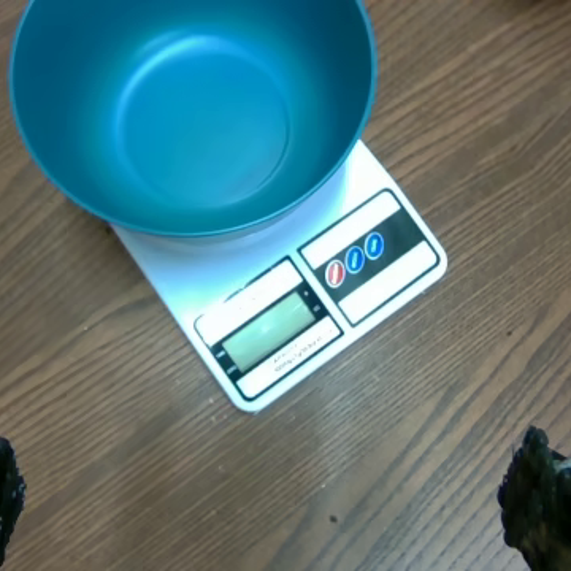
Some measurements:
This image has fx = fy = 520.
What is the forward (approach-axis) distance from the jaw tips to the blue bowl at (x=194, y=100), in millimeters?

The forward offset of the blue bowl at (x=194, y=100) from the gripper's fingertips along the gripper's pointing direction is 244mm.

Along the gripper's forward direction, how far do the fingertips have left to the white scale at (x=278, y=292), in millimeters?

Counting only the direction the gripper points, the white scale at (x=278, y=292) is ahead of the jaw tips by 193mm.

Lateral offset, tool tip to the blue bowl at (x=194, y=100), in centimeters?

The side-to-side move that centers the gripper on the blue bowl at (x=194, y=100) is 4.5cm left.

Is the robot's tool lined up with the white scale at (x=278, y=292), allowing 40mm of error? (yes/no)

no

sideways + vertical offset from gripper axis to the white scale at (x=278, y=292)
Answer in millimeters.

Aligning the claw with the white scale at (x=278, y=292) in the tool frame takes 4mm right and 61mm down.

